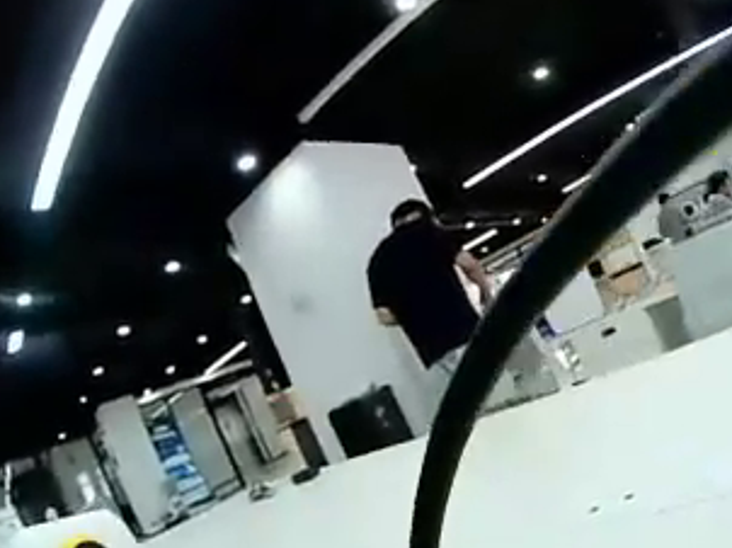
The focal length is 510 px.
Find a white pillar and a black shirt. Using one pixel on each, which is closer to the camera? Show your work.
White pillar: at (313, 224), depth ≈ 310.7 cm
Black shirt: at (415, 284), depth ≈ 246.9 cm
Comparison: 246.9 < 310.7
Closer: black shirt
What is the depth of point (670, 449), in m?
0.470
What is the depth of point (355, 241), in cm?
308.7
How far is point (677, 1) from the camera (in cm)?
318.9
